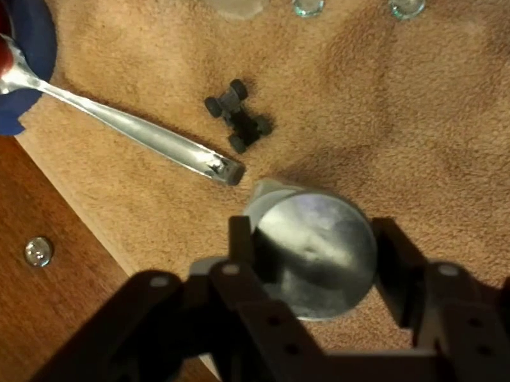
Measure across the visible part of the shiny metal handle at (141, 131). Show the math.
Physical size ≈ 14.2 cm
Edge pixels: (38, 83), (240, 178)
Size in the image = √((240 - 38)² + (178 - 83)²) = 223 px
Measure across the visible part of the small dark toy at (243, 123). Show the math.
Physical size ≈ 3.6 cm
Edge pixels: (223, 93), (255, 141)
Size in the image = √((255 - 223)² + (141 - 93)²) = 58 px
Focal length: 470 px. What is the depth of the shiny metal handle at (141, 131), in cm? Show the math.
Depth = focal length · physical size / size in the image = 470 · 14.2 / 223 = 29.9 cm
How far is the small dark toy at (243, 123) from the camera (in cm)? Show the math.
Depth = focal length · physical size / size in the image = 470 · 3.6 / 58 = 29.2 cm
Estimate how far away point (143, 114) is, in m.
0.31
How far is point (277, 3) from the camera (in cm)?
28.7
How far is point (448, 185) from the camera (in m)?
0.27
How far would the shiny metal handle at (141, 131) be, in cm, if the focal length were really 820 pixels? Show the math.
Depth = focal length · physical size / size in the image = 820 · 14.2 / 223 = 52.2 cm
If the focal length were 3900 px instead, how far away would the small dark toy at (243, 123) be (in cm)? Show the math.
Depth = focal length · physical size / size in the image = 3900 · 3.6 / 58 = 242.1 cm
